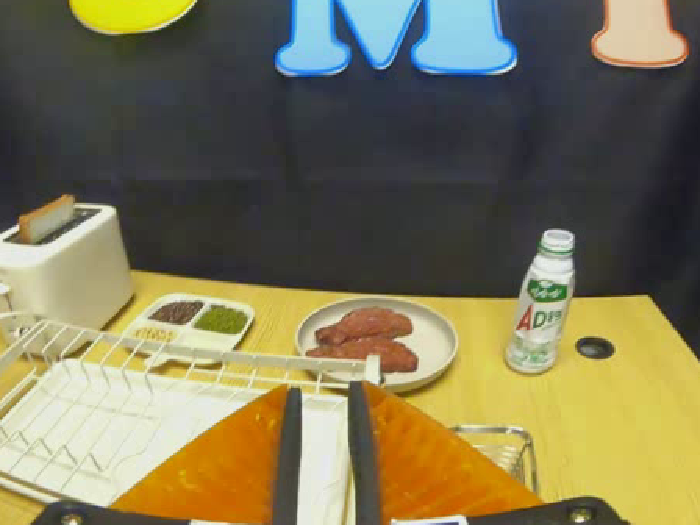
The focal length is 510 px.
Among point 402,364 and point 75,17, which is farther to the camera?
point 75,17

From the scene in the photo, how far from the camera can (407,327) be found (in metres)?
0.70

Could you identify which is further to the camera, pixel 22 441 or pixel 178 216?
pixel 178 216

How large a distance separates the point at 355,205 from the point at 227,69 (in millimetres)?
317

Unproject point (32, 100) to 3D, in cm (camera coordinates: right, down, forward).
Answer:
(-58.8, -32.1, 76.8)

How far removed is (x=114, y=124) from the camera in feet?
2.55

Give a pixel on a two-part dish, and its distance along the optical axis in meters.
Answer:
[194, 321], 0.705 meters

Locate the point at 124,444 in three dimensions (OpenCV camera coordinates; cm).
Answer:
(-22.5, 22.3, 46.2)

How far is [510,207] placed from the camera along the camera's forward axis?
29.80 inches

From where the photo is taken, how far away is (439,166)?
29.34 inches

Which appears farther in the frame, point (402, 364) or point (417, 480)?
point (402, 364)

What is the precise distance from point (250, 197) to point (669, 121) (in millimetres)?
694

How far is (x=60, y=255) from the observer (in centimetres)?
57.4

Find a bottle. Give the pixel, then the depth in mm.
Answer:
(542, 303), 547 mm

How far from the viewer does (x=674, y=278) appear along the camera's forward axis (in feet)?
2.57

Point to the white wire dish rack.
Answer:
(61, 402)

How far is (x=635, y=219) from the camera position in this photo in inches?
29.28

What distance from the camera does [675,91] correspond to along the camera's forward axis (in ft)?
2.11

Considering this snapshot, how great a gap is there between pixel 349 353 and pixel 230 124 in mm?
442

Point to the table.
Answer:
(686, 480)

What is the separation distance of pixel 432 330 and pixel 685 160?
1.692 feet

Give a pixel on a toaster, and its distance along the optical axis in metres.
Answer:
[57, 269], 0.572 metres
